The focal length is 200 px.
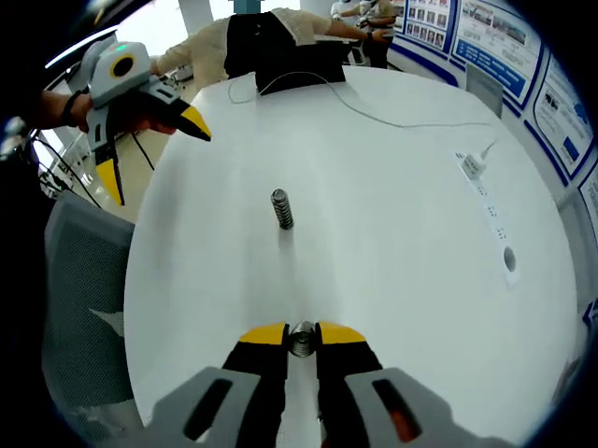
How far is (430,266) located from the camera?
0.620ft

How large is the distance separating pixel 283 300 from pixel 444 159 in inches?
13.38

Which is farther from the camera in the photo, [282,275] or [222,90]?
[222,90]

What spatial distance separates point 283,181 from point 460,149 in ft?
1.177

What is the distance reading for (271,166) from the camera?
10.38 inches

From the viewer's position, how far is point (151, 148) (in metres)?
1.670

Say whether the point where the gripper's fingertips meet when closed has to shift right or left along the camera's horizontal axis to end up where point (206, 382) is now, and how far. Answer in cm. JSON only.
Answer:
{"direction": "left", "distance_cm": 3.6}

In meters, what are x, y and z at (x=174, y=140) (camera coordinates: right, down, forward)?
(-0.281, -0.199, 0.329)

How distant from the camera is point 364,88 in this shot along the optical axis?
38.0 cm

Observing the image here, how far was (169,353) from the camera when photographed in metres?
0.157

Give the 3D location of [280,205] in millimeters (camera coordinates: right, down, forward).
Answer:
(-20, -23, 177)

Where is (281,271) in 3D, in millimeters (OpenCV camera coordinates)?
(-22, 41, 198)

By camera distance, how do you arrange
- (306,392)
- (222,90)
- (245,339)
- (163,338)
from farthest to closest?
1. (222,90)
2. (163,338)
3. (306,392)
4. (245,339)

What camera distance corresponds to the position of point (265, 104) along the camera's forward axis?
354 millimetres

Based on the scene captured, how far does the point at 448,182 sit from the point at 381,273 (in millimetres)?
197

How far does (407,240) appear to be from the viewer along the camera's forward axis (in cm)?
20.5

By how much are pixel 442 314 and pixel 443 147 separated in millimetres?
298

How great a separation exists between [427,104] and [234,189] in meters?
0.513

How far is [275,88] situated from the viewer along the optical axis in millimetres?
375

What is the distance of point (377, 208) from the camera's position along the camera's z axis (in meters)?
0.225

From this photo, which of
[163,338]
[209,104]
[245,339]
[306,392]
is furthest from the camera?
[209,104]

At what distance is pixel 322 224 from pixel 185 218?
18.3cm

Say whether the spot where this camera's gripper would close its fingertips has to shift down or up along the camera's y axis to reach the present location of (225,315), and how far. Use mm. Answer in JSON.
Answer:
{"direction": "down", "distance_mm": 25}

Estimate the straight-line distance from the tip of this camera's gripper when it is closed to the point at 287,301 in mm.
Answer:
62

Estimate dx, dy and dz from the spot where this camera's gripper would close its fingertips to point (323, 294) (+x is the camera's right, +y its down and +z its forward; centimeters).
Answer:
(1.6, 0.0, 6.0)
